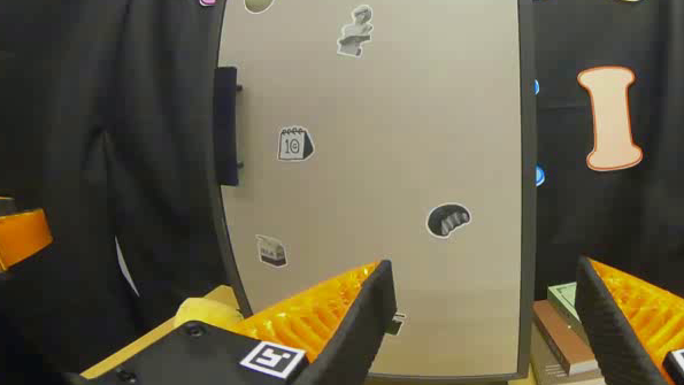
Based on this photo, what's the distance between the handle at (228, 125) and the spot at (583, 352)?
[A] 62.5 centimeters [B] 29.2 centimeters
A
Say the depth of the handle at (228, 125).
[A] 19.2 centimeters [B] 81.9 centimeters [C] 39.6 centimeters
C
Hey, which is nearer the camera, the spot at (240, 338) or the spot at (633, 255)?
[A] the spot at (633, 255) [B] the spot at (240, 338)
B
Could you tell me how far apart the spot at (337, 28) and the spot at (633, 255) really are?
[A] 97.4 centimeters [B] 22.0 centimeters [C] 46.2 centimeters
A
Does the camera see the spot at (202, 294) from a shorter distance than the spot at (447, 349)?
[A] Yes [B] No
B
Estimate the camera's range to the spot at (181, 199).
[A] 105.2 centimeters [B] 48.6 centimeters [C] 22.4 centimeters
A
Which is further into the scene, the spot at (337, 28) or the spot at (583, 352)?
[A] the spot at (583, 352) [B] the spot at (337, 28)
A
